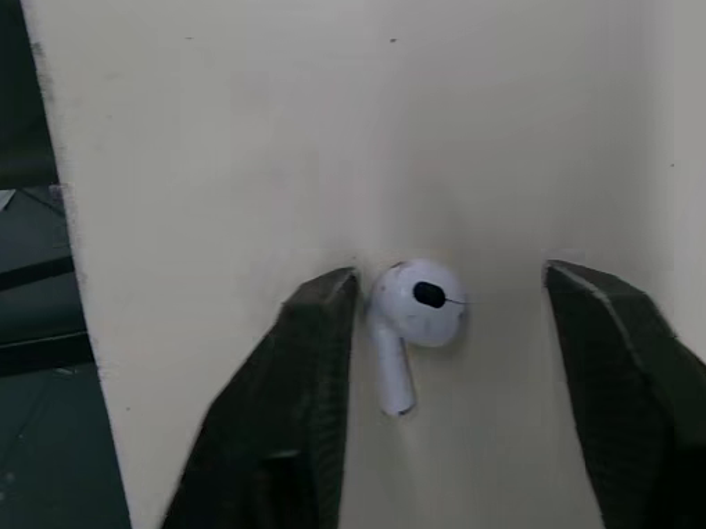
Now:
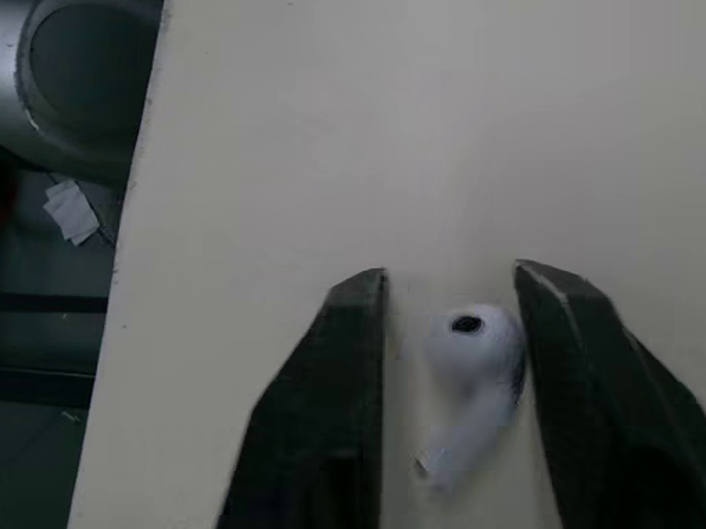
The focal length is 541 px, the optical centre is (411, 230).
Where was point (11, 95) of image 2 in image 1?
out of view
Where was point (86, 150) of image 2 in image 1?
out of view
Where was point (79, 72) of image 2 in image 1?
out of view
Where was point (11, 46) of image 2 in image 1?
out of view
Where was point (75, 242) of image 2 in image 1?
out of view
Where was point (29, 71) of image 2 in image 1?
out of view
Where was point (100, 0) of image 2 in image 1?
out of view
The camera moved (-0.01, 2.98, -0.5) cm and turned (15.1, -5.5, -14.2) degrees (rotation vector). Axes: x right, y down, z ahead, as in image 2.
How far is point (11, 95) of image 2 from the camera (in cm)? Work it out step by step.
Match in image 1: out of view, so can't triangulate
Depth ≈ 22.0 cm
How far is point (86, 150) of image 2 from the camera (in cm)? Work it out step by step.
Match in image 1: out of view, so can't triangulate
Depth ≈ 24.2 cm
